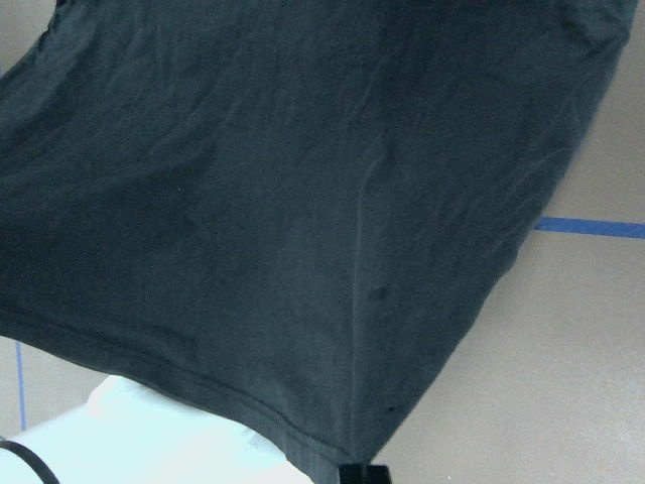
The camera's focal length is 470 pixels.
Prompt: Quick one: depth of the spot at x=407, y=171 (cm)? Answer in a sentence.
Response: I'd say 32.8cm.

Prompt: distance camera the spot at x=411, y=138
Give it in cm. Tell me briefly.
Response: 33.0cm, roughly.

Prompt: How much farther away does the spot at x=239, y=151 sit than the spot at x=386, y=117 (cm)? Answer in a sentence.
Response: I'd say 7.8cm.

